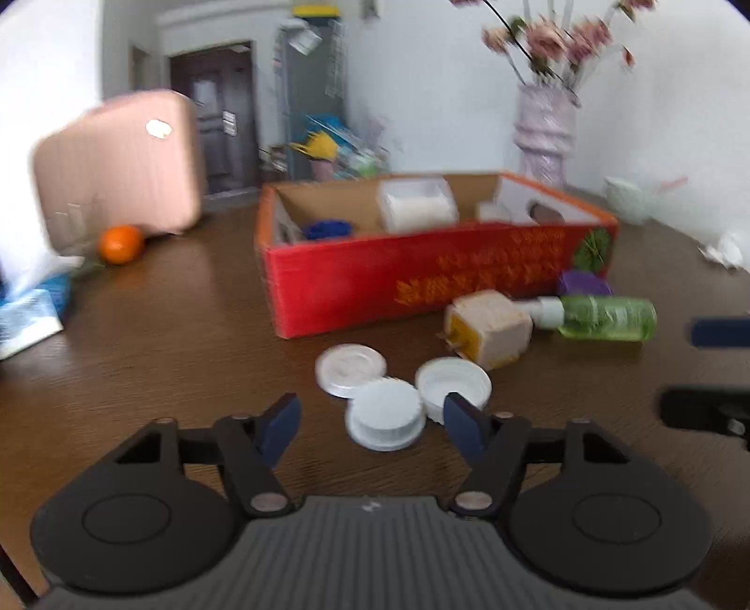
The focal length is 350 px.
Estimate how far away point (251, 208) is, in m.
0.571
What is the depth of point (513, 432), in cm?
8.7
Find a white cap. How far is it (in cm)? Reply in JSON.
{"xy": [345, 369], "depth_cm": 20.5}
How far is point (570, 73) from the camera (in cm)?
48.8
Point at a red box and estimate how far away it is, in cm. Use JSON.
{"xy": [371, 276], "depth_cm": 23.4}
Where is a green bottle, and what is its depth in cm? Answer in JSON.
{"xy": [608, 318], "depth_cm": 21.3}
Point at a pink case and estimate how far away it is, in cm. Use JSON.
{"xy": [129, 163], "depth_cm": 39.1}
